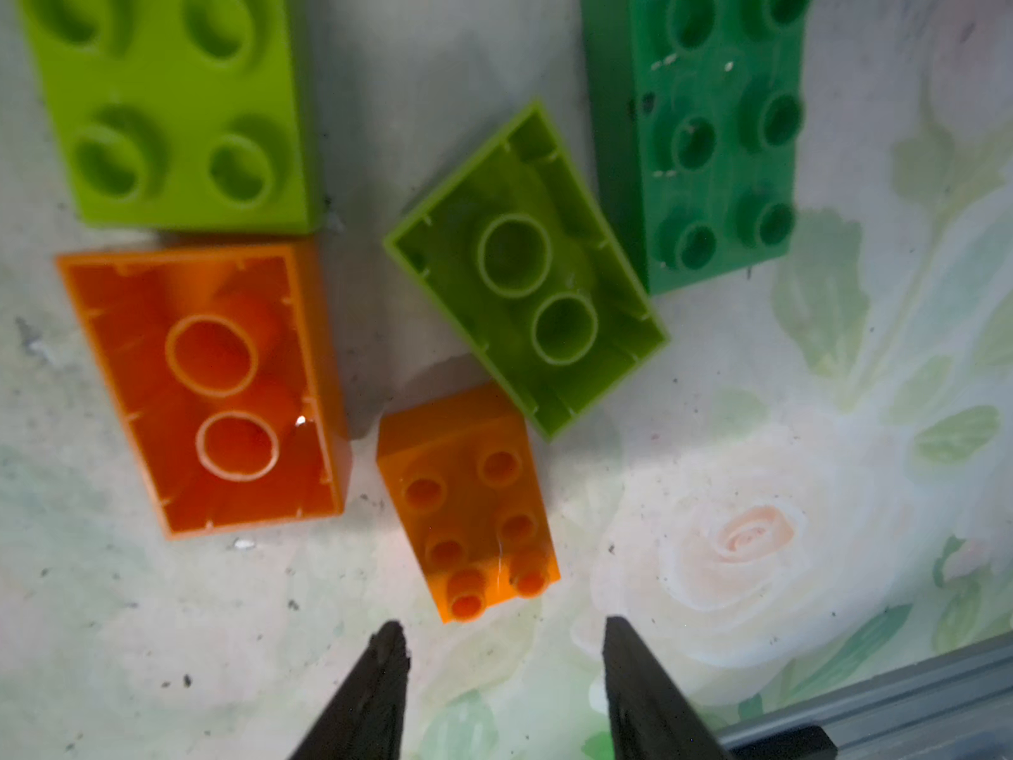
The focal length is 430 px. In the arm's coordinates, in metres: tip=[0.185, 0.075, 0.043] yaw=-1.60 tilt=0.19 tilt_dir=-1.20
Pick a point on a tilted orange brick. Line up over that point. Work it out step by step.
Tilted orange brick: pixel (468, 501)
Spot straight below the gripper: (490, 604)
Offset right in the picture ≈ -0.005 m
Offset up in the picture ≈ 0.026 m
Picture right, in the arm's axes = (cos(yaw), sin(yaw)) = (cos(-1.60), sin(-1.60)) = (-0.029, -1.000)
Picture up, in the arm's axes = (-sin(yaw), cos(yaw)) = (1.000, -0.029)
Move = offset right × picture right + offset up × picture up = -0.005 × (-0.029, -1.000) + 0.026 × (1.000, -0.029) = (0.026, 0.004) m
New position = tip + move = (0.185, 0.075) + (0.026, 0.004) = (0.211, 0.079) m
Length of the move = √(0.026² + 0.004²) = 0.026 m
Lined up already (within 0.02 m)? 0.026 ≥ 0.02, so no
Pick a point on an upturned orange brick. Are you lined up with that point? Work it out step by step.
Upturned orange brick: pixel (211, 387)
Spot straight below the gripper: (490, 604)
Offset right in the picture ≈ -0.048 m
Offset up in the picture ≈ 0.056 m
Picture right, in the arm's axes = (cos(yaw), sin(yaw)) = (cos(-1.60), sin(-1.60)) = (-0.029, -1.000)
Picture up, in the arm's axes = (-sin(yaw), cos(yaw)) = (1.000, -0.029)
Move = offset right × picture right + offset up × picture up = -0.048 × (-0.029, -1.000) + 0.056 × (1.000, -0.029) = (0.057, 0.046) m
New position = tip + move = (0.185, 0.075) + (0.057, 0.046) = (0.242, 0.121) m
Length of the move = √(0.057² + 0.046²) = 0.073 m
Lined up (within 0.02 m)? 0.073 ≥ 0.02, so no
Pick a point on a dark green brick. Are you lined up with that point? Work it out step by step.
Dark green brick: pixel (708, 131)
Spot straight below the gripper: (490, 604)
Offset right in the picture ≈ 0.037 m
Offset up in the picture ≈ 0.094 m
Picture right, in the arm's axes = (cos(yaw), sin(yaw)) = (cos(-1.60), sin(-1.60)) = (-0.029, -1.000)
Picture up, in the arm's axes = (-sin(yaw), cos(yaw)) = (1.000, -0.029)
Move = offset right × picture right + offset up × picture up = 0.037 × (-0.029, -1.000) + 0.094 × (1.000, -0.029) = (0.093, -0.040) m
New position = tip + move = (0.185, 0.075) + (0.093, -0.040) = (0.278, 0.035) m
Length of the move = √(0.093² + (-0.040)²) = 0.101 m
Lined up (within 0.02 m)? 0.101 ≥ 0.02, so no
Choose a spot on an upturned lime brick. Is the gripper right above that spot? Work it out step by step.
Upturned lime brick: pixel (525, 270)
Spot straight below the gripper: (490, 604)
Offset right in the picture ≈ 0.007 m
Offset up in the picture ≈ 0.072 m
Picture right, in the arm's axes = (cos(yaw), sin(yaw)) = (cos(-1.60), sin(-1.60)) = (-0.029, -1.000)
Picture up, in the arm's axes = (-sin(yaw), cos(yaw)) = (1.000, -0.029)
Move = offset right × picture right + offset up × picture up = 0.007 × (-0.029, -1.000) + 0.072 × (1.000, -0.029) = (0.072, -0.009) m
New position = tip + move = (0.185, 0.075) + (0.072, -0.009) = (0.257, 0.066) m
Length of the move = √(0.072² + (-0.009)²) = 0.073 m
Lined up (within 0.02 m)? 0.073 ≥ 0.02, so no
